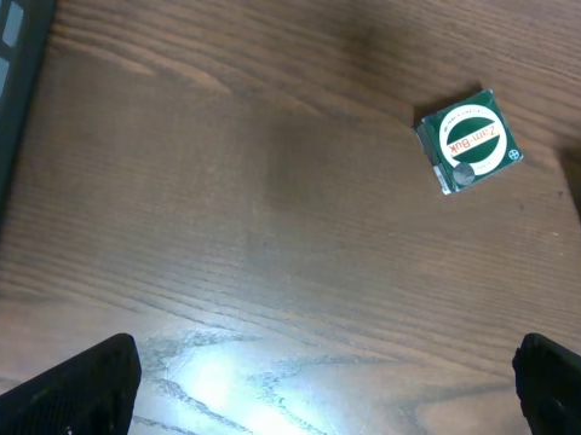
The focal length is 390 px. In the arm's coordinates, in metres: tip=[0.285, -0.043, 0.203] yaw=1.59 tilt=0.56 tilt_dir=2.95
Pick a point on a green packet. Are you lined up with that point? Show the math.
Green packet: pixel (467, 140)
Going straight down, the gripper lands at: (286, 286)
Gap right in the image ≈ 0.138 m
Gap up in the image ≈ 0.114 m
Image right, in the arm's axes = (cos(yaw), sin(yaw)) = (cos(1.59), sin(1.59)) = (-0.019, 1.000)
Image up, in the arm's axes = (-sin(yaw), cos(yaw)) = (-1.000, -0.019)
Move = gap right × image right + gap up × image up = 0.138 × (-0.019, 1.000) + 0.114 × (-1.000, -0.019) = (-0.117, 0.136) m
New position = tip + move = (0.285, -0.043) + (-0.117, 0.136) = (0.168, 0.093) m
Distance to move = √((-0.117)² + 0.136²) = 0.179 m
Lined up (within 0.02 m)? 0.179 ≥ 0.02, so no
